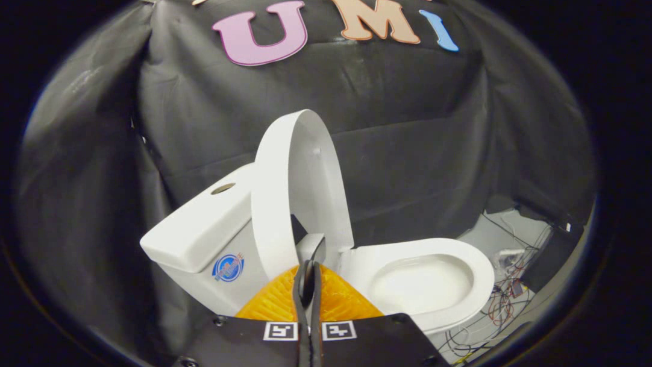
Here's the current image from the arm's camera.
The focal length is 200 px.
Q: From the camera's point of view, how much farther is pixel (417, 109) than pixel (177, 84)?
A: approx. 21.6 centimeters
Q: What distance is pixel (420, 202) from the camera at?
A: approx. 78.2 centimeters
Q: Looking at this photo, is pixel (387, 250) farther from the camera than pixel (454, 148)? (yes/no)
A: no
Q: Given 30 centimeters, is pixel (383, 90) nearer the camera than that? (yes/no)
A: no
